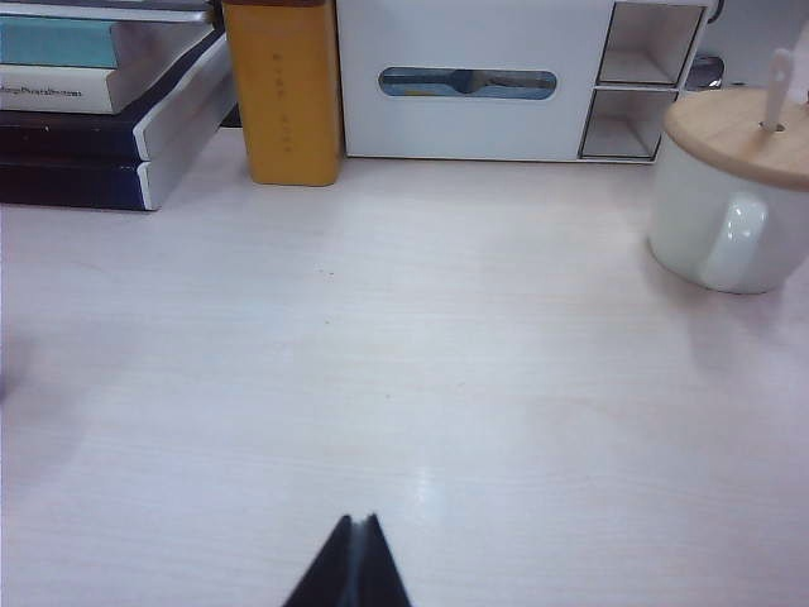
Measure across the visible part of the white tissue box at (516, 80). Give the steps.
Actual span ≈ 23.2 cm
Edge pixels: (343, 80), (684, 80)
Apparent span = 684 − 343 = 341 px
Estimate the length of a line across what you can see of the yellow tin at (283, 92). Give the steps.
Actual span ≈ 6.2 cm
Edge pixels: (237, 96), (337, 88)
Apparent span = √((337 − 237)² + (96 − 88)²) = 100 px
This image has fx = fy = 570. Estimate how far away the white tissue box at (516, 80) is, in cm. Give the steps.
Distance = focal length × actual span ÷ apparent span = 570 × 23.2 ÷ 341 = 38.8 cm
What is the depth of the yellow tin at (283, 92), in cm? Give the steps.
Distance = focal length × actual span ÷ apparent span = 570 × 6.2 ÷ 100 = 35.3 cm
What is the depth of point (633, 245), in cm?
35.8
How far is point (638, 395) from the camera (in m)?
0.267
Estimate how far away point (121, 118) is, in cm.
35.8
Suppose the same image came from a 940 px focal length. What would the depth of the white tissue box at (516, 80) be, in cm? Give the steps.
Distance = focal length × actual span ÷ apparent span = 940 × 23.2 ÷ 341 = 64.0 cm
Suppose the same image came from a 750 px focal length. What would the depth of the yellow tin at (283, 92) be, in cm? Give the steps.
Distance = focal length × actual span ÷ apparent span = 750 × 6.2 ÷ 100 = 46.5 cm
